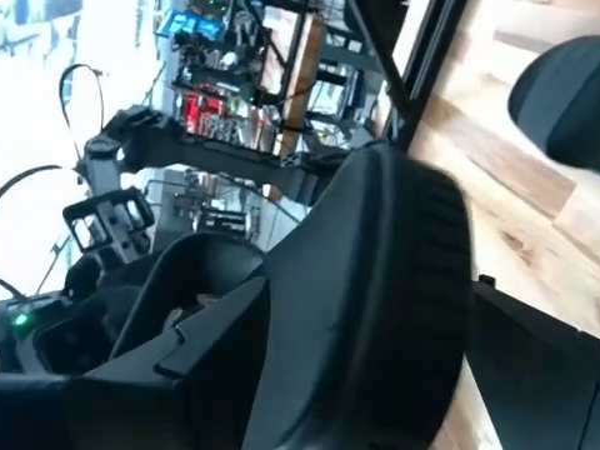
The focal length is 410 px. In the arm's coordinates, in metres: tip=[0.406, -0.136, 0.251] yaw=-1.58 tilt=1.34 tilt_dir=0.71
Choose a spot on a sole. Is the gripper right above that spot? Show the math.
Sole: at (374, 311)
Where the gripper would land: right of the picture
Offset right in the picture ≈ 0.024 m, ignoring height (the point only appears left of the landing spot because of the viewpoint)
Offset up in the picture ≈ -0.011 m
Picture right, in the arm's axes = (cos(yaw), sin(yaw)) = (cos(-1.58), sin(-1.58)) = (-0.009, -1.000)
Picture up, in the arm's axes = (-sin(yaw), cos(yaw)) = (1.000, -0.009)
Move = offset right * picture right + offset up * picture up = 0.024 * (-0.009, -1.000) + (-0.011) * (1.000, -0.009) = (-0.011, -0.024) m
New position = tip + move = (0.406, -0.136) + (-0.011, -0.024) = (0.395, -0.160) m
Length of the move = sqrt((-0.011)^2 + (-0.024)^2) = 0.026 m
Lined up (within 0.02 m)? 0.026 >= 0.02, so no
